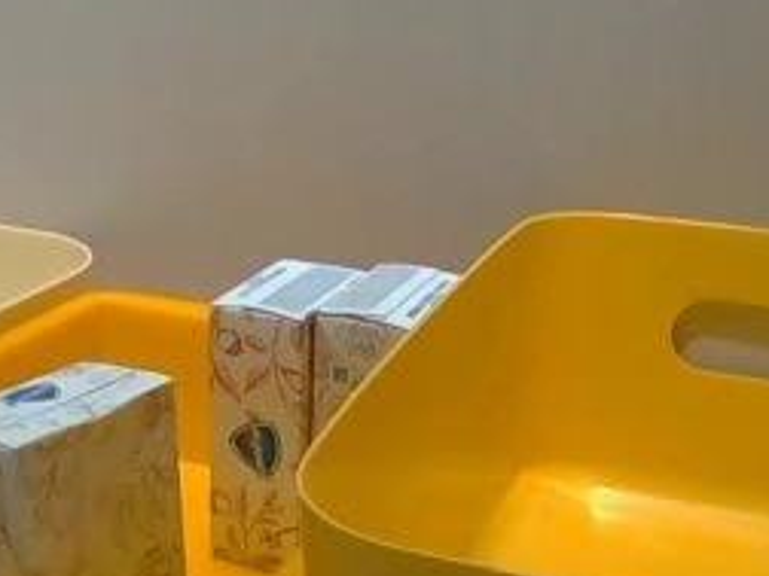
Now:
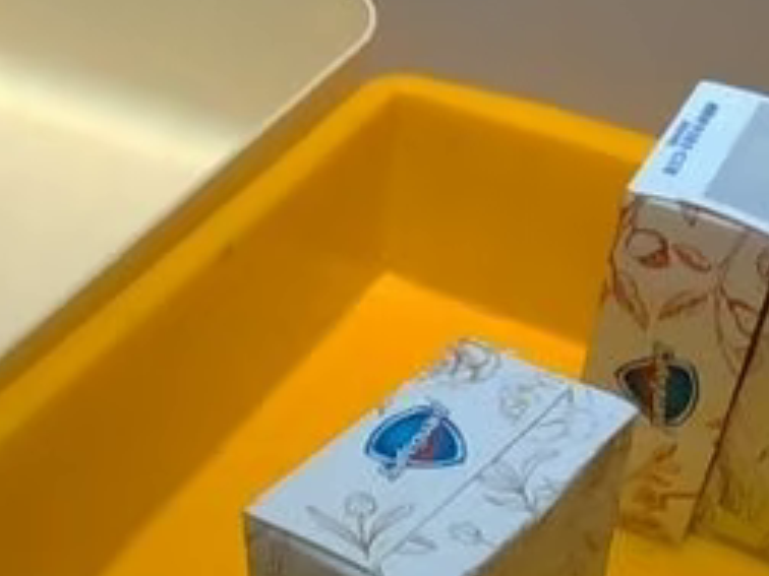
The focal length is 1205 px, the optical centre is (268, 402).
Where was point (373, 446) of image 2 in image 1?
[6, 398]
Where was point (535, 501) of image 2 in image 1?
[96, 412]
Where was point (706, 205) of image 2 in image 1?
[258, 307]
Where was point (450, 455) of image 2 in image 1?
[49, 397]
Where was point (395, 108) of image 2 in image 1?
[97, 309]
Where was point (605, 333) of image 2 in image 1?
[218, 410]
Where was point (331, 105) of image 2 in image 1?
[51, 306]
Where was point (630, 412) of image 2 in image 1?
[167, 379]
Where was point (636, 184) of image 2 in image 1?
[216, 301]
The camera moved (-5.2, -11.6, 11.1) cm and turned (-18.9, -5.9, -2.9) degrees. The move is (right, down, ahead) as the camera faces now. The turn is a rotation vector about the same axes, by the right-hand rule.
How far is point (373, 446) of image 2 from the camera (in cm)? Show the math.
Same point in image 1: (6, 398)
Lens distortion: small
With the camera's turn undone = (6, 398) rotated by (18.9, 5.9, 2.9) degrees = (134, -23)
Disparity in y = -23 - 446 = -469 px
Pixels from centre = -23 - 402 = -425 px
Depth = (focal length · move down - pixels from centre · move ahead) / disparity = (1205 · (-11.6) - (-425) · 11.1) / (-469) = (-13978 - (-4717.5)) / (-469) = -9260.5 / (-469) = 19.7 cm
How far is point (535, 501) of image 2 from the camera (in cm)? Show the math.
Same point in image 1: (96, 412)
Lens distortion: small
With the camera's turn undone = (96, 412) rotated by (18.9, 5.9, 2.9) degrees = (227, -4)
Disparity in y = -4 - 501 = -505 px
Pixels from centre = -4 - 402 = -406 px
Depth = (focal length · move down - pixels from centre · move ahead) / disparity = (1205 · (-11.6) - (-406) · 11.1) / (-505) = (-13978 - (-4506.6)) / (-505) = -9471.4 / (-505) = 18.8 cm
